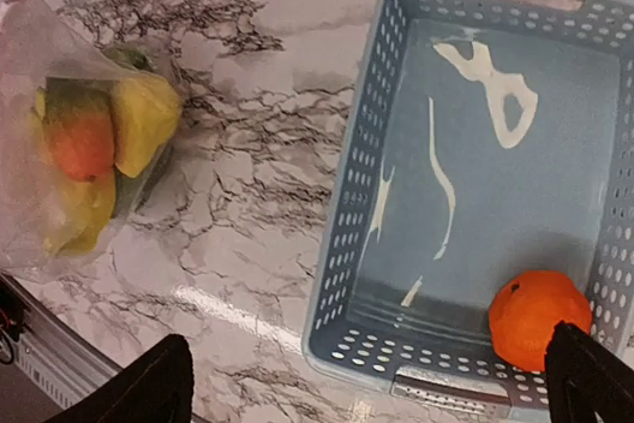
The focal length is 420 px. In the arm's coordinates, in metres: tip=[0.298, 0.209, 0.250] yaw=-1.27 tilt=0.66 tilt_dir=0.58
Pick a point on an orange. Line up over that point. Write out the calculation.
Orange: pixel (538, 299)
Going straight down, the gripper lands at: (424, 266)
Error right in the image: about 0.079 m
Error up in the image: about -0.019 m
Image right, in the arm's axes = (cos(yaw), sin(yaw)) = (cos(-1.27), sin(-1.27)) = (0.296, -0.955)
Image up, in the arm's axes = (-sin(yaw), cos(yaw)) = (0.955, 0.296)
Move = error right * image right + error up * image up = 0.079 * (0.296, -0.955) + (-0.019) * (0.955, 0.296) = (0.005, -0.081) m
New position = tip + move = (0.298, 0.209) + (0.005, -0.081) = (0.303, 0.128) m
Length of the move = sqrt(0.005^2 + (-0.081)^2) = 0.081 m
Already lined up (within 0.02 m)? 0.081 >= 0.02, so no
